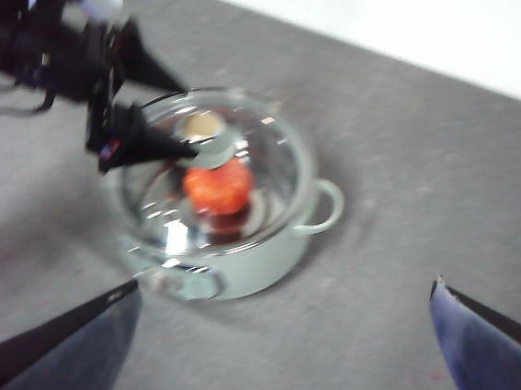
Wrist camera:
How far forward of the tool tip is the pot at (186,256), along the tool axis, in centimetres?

around 24.6 centimetres

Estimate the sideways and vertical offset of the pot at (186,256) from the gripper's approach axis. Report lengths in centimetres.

left by 9.8 centimetres, then down by 11.5 centimetres

